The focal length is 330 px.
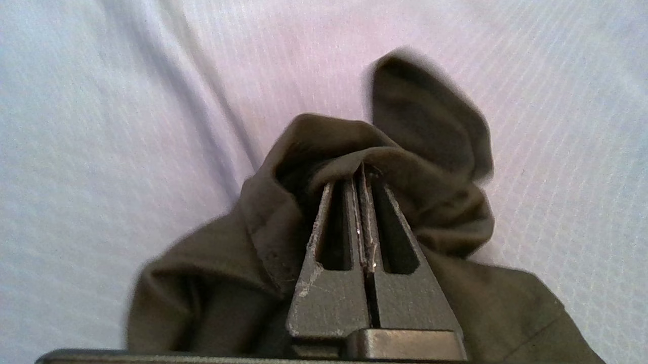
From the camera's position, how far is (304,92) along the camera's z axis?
199 mm

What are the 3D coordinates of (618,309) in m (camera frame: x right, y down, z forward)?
(0.142, 0.062, 0.157)

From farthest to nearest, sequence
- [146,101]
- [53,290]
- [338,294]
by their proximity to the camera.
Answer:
1. [146,101]
2. [53,290]
3. [338,294]

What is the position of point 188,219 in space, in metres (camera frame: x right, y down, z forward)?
(-0.063, 0.017, 0.150)

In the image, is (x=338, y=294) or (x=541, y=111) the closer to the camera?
(x=338, y=294)

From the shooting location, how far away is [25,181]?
147 millimetres

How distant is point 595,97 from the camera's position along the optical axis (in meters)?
0.226

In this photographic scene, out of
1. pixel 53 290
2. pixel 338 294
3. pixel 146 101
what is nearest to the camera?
pixel 338 294

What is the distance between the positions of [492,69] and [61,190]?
0.268 metres

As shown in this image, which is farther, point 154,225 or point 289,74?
point 289,74

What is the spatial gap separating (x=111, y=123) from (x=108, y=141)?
12mm

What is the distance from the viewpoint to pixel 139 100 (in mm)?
177

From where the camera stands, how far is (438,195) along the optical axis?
14.2 centimetres

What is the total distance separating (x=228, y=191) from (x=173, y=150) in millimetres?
36

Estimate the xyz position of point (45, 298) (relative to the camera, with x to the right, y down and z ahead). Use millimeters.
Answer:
(-110, 45, 127)

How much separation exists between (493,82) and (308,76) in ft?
0.424

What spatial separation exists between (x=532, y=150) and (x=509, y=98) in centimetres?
4.2

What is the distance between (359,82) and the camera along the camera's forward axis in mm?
211

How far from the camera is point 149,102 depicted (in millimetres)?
177

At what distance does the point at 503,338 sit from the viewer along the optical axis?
13.0 cm

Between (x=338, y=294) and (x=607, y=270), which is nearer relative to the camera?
(x=338, y=294)

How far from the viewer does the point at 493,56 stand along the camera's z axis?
0.780ft

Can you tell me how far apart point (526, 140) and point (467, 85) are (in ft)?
0.173
